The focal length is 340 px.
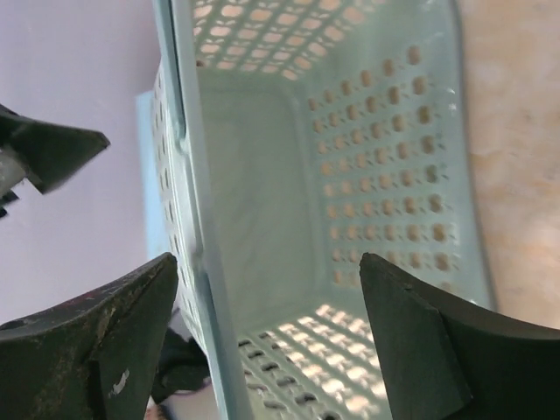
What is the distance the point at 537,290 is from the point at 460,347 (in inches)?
7.59

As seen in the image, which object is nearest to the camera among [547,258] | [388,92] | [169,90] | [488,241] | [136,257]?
[169,90]

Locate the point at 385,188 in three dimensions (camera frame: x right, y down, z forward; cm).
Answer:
(9.0, -2.1, 29.3)

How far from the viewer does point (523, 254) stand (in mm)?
220

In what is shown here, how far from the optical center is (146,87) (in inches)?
23.18

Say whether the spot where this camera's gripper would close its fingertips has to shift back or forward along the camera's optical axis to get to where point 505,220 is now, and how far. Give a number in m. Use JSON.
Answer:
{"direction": "forward", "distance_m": 0.076}

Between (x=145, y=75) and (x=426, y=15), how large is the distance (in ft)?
1.573

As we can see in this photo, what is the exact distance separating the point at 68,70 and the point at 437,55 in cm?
51.6

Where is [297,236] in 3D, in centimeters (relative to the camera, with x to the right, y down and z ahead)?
(1.9, 2.5, 36.8)

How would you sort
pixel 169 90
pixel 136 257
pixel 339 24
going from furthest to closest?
pixel 136 257, pixel 339 24, pixel 169 90

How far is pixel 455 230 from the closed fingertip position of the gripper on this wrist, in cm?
16.8

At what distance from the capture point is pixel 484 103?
22.6 cm

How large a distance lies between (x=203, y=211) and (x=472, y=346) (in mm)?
105

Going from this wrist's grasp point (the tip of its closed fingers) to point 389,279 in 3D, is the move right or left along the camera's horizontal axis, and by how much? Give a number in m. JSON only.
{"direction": "right", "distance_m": 0.040}

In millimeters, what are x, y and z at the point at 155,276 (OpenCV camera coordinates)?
(-43, 22, 119)

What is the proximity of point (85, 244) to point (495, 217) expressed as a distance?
67.2 centimetres

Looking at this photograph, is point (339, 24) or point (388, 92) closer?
point (388, 92)

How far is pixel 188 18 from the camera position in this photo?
144 millimetres

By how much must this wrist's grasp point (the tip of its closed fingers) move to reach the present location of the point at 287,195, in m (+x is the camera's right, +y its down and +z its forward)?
(0.012, -0.039, 0.218)

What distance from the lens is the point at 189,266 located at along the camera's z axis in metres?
0.149

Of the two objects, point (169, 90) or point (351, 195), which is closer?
point (169, 90)

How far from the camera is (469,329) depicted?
0.069 m

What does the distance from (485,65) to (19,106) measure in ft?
1.916

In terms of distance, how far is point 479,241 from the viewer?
24.0 centimetres

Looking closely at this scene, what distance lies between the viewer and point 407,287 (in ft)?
0.337

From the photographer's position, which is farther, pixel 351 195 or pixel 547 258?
pixel 351 195

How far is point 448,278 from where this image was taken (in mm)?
261
